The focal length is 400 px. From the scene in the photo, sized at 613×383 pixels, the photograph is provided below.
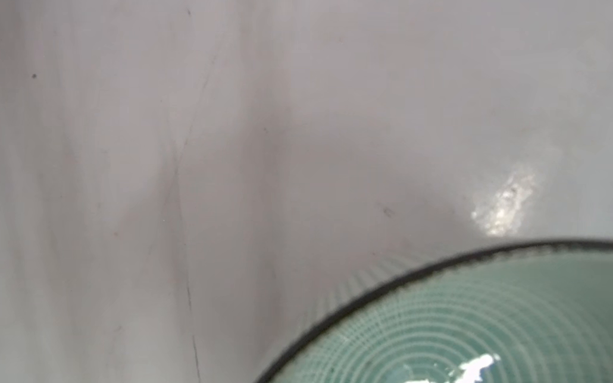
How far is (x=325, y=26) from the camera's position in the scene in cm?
11.0

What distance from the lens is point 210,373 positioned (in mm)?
121

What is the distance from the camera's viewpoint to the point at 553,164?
4.80 inches

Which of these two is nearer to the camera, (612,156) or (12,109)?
(12,109)

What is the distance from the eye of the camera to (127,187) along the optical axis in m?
0.11

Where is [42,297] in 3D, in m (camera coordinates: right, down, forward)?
(-0.083, 0.031, 0.111)

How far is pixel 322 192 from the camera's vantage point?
116 mm

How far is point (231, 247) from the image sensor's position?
0.12 m

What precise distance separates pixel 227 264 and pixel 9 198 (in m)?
0.07

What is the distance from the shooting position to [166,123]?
4.26 inches

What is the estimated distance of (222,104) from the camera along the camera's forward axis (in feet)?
0.36

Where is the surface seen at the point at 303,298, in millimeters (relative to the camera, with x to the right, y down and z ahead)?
(-2, 31, 120)

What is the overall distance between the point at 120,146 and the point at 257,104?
1.60 inches

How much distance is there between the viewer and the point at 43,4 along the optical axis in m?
0.10

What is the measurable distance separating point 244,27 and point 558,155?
0.09 metres

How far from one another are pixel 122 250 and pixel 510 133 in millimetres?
113

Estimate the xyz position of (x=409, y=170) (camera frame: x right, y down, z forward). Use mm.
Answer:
(27, -5, 118)

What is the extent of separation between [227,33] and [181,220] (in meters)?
0.05

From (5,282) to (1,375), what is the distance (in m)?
0.03
